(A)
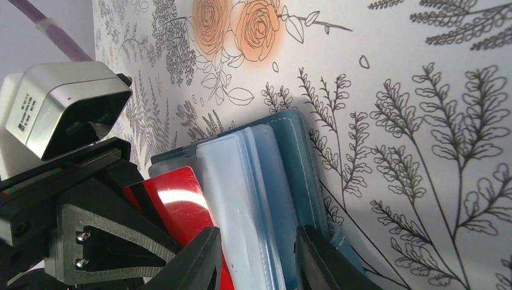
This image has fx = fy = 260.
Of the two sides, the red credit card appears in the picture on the left.
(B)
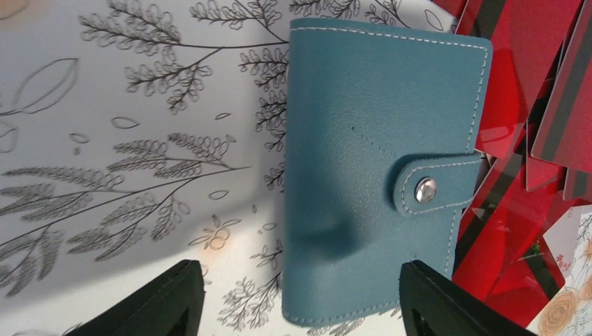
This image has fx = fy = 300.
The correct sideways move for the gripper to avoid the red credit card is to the left.
